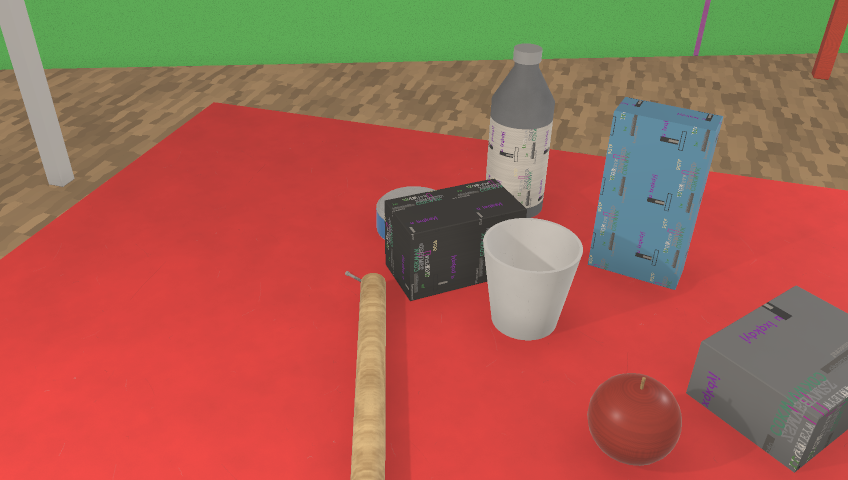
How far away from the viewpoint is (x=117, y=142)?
2921 mm

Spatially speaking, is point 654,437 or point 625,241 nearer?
point 654,437

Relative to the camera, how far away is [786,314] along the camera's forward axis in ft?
2.026

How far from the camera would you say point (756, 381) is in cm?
55.5

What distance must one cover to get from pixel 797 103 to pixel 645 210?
3112mm

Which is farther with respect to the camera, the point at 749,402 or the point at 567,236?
the point at 567,236

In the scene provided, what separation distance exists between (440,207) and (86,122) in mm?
2800

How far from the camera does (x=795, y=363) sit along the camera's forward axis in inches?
22.33

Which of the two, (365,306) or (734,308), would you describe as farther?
(734,308)

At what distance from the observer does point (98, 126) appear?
304.2cm

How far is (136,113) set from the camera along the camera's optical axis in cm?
315.7

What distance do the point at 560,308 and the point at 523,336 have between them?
4.3cm

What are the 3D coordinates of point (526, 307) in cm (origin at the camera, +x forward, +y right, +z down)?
(64.5, 9.1, 6.0)

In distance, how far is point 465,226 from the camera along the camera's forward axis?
0.697 metres

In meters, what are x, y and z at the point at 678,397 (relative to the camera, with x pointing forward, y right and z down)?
(0.617, 0.215, 0.133)

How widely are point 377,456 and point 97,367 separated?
276 millimetres

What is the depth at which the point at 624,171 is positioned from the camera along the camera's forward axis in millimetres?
703
